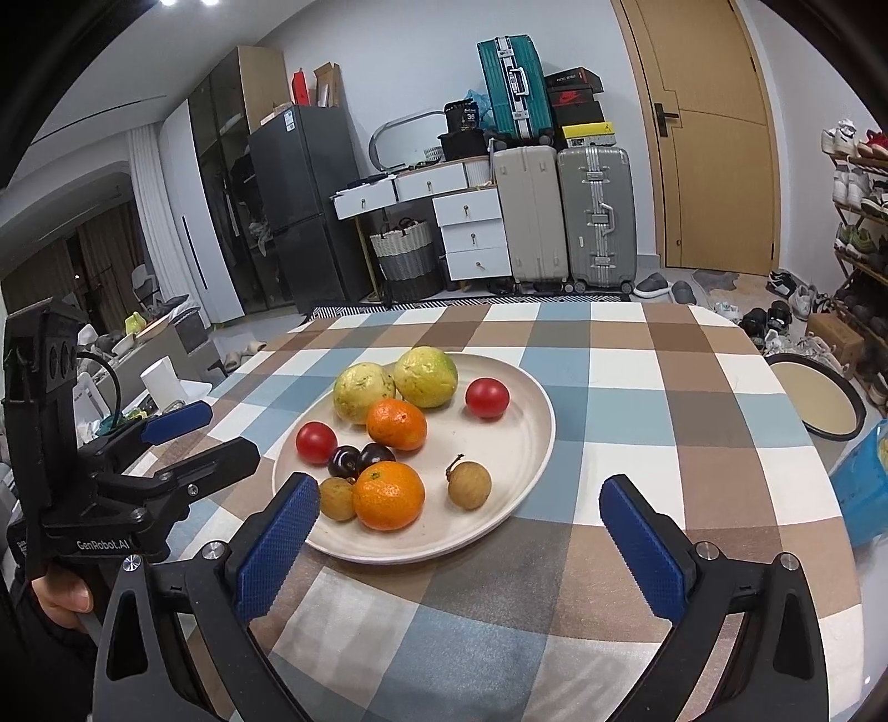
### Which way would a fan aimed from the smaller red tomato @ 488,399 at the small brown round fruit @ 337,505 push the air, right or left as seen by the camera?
left

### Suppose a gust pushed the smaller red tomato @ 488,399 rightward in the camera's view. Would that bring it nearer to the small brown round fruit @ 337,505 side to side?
no

